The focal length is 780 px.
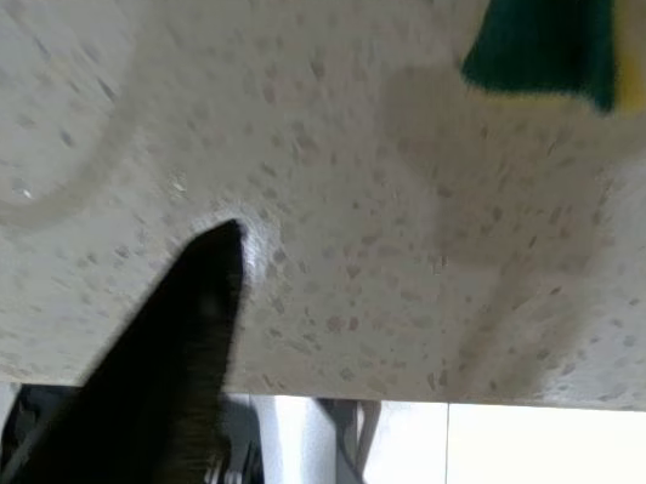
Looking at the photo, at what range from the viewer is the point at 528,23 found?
17.0 centimetres

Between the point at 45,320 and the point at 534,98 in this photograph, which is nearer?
the point at 534,98

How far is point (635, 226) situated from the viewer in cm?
18.2

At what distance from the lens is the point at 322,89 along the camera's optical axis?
18.6cm

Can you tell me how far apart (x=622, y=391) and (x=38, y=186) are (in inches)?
6.12

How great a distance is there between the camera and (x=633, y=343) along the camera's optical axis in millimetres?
189

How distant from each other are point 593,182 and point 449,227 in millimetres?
35

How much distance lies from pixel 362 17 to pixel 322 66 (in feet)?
0.047

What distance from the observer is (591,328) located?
190mm

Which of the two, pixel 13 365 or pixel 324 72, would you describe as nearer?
pixel 324 72

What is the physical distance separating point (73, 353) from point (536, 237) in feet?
0.406

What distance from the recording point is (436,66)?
0.181 m

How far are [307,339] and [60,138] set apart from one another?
78 millimetres

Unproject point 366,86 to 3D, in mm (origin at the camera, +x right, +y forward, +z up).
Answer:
(10, 184, 36)

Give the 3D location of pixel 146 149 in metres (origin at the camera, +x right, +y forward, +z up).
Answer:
(-0.043, 0.195, 0.022)

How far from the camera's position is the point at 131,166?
0.646 feet

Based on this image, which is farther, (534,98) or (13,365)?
(13,365)

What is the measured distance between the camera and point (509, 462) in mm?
960

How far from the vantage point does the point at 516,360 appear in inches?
7.65

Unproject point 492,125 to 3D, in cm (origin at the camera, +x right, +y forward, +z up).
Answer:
(3.9, 18.2, 2.7)
